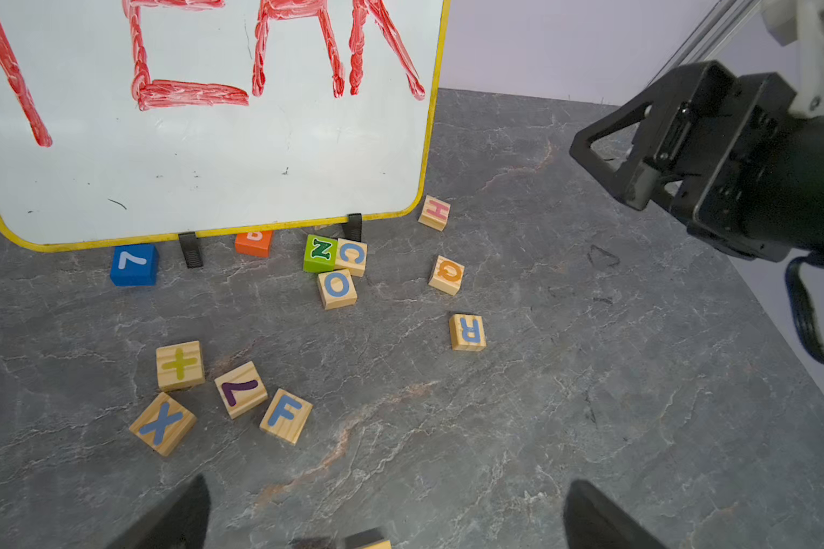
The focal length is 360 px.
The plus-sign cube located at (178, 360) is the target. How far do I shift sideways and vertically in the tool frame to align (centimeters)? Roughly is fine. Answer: 15 cm to the left, then 8 cm down
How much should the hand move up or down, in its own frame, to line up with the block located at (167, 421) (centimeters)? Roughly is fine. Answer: 10 cm down
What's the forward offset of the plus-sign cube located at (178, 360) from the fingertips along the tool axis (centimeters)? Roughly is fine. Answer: Roughly 16 cm
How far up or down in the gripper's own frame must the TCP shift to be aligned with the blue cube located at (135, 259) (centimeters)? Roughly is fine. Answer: 2 cm down
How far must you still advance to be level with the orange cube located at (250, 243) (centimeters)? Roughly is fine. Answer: Roughly 26 cm
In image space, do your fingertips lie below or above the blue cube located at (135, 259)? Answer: Below
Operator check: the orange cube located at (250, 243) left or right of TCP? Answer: Left
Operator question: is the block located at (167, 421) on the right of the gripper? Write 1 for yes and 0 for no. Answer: 0
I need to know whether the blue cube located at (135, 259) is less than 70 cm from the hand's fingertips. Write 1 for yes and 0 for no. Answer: 1
